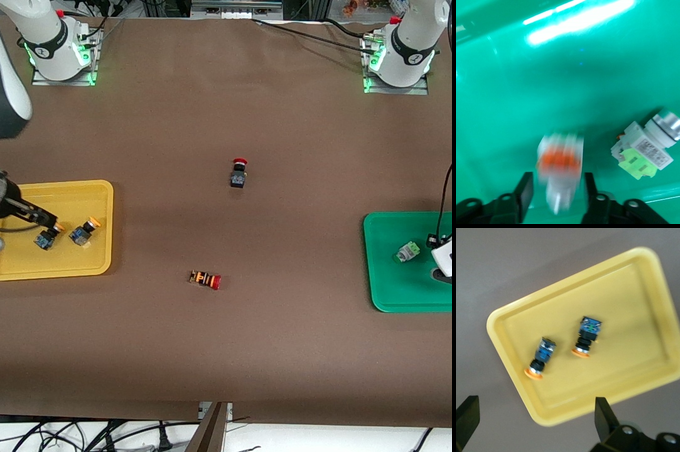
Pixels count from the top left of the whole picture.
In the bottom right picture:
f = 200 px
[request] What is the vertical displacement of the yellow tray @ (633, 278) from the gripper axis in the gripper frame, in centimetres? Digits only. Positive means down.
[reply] -13.3
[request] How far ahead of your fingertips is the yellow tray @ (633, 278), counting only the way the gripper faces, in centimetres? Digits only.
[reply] 22.6
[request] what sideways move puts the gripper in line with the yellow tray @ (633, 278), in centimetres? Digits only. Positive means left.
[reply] -16.6
